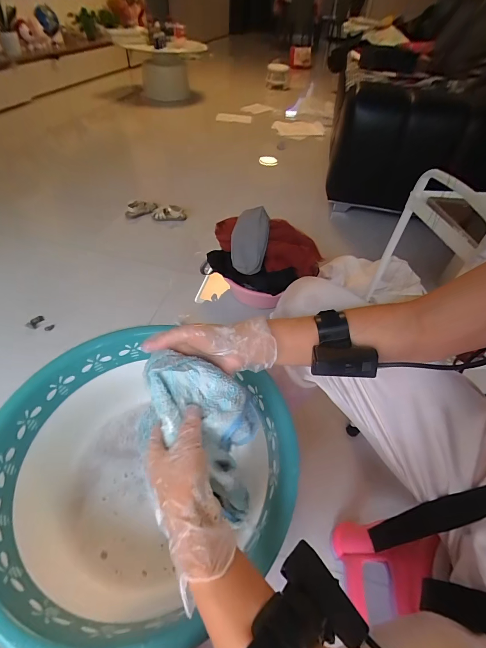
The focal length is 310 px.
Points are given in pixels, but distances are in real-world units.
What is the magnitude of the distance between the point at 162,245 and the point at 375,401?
3.596ft

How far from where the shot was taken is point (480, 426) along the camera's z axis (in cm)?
37.6

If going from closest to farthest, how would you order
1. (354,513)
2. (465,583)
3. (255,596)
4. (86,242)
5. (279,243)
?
(255,596), (465,583), (354,513), (279,243), (86,242)

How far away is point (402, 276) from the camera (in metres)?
1.27

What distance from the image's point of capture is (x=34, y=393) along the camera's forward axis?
0.41 metres

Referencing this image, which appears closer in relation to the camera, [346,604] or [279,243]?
[346,604]

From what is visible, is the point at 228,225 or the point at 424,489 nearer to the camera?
the point at 424,489

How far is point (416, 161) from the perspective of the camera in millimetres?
1557

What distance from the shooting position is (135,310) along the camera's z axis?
1.16 metres

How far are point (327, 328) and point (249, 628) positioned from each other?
0.27m

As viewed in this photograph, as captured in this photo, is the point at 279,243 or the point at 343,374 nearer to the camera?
the point at 343,374

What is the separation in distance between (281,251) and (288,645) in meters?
0.87

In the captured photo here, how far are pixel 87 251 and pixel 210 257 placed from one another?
517 millimetres

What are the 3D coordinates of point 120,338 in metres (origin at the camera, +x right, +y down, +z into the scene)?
(-0.191, 0.022, 0.482)

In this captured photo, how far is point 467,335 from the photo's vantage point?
0.30m

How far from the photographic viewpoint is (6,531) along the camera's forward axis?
335mm

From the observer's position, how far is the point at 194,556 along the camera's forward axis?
22.8cm

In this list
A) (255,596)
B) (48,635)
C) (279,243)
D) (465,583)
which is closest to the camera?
(255,596)

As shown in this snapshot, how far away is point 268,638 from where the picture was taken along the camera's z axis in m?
0.20

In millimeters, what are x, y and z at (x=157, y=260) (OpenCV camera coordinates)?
(-350, -259, 1262)

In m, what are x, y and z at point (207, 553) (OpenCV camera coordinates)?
(-0.026, 0.171, 0.230)

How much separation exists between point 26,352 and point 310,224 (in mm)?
1468

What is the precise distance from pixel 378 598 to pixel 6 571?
615 millimetres
